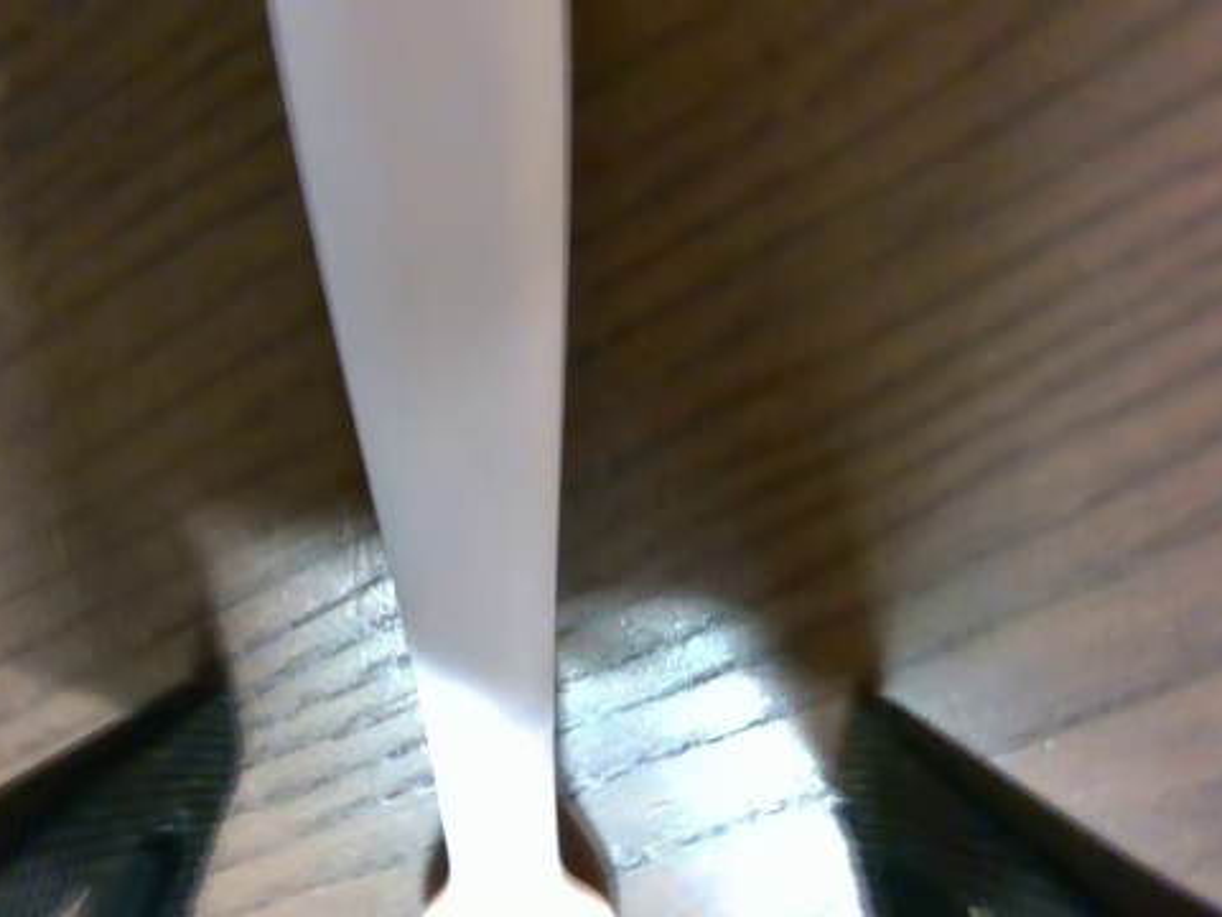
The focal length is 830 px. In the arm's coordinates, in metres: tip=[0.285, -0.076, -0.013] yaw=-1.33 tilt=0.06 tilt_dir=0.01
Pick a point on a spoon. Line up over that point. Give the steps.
Spoon: at (423, 77)
Going straight down, the gripper lands at: (530, 755)
Offset right in the picture ≈ -0.009 m
Offset up in the picture ≈ 0.071 m
Picture right, in the arm's axes = (cos(yaw), sin(yaw)) = (cos(-1.33), sin(-1.33)) = (0.238, -0.971)
Picture up, in the arm's axes = (-sin(yaw), cos(yaw)) = (0.971, 0.238)
Move = offset right · picture right + offset up · picture up = -0.009 · (0.238, -0.971) + 0.071 · (0.971, 0.238) = (0.067, 0.026) m
Goal = tip + move = (0.285, -0.076) + (0.067, 0.026) = (0.352, -0.050) m
Distance to move = √(0.067² + 0.026²) = 0.072 m
Lined up before moving (within 0.02 m)? 0.072 ≥ 0.02, so no
